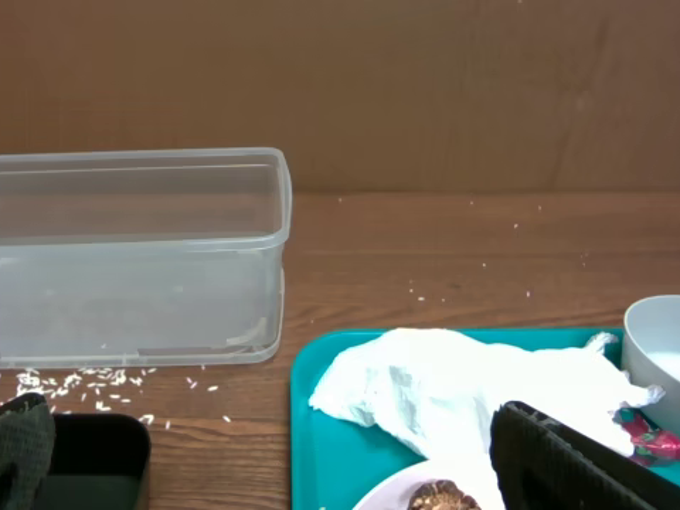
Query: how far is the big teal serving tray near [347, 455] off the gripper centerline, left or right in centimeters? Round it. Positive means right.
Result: +4
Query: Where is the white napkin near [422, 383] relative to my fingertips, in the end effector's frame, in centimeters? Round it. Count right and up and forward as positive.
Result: (+8, -11, +13)
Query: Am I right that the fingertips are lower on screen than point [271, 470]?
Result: no
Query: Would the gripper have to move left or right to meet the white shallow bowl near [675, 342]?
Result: right
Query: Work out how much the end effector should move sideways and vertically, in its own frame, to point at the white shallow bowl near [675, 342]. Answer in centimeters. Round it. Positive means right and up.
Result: (+28, -12)
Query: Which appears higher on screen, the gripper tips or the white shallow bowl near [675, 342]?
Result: the white shallow bowl near [675, 342]
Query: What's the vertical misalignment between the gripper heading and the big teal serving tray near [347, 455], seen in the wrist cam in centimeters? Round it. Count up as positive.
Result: -15
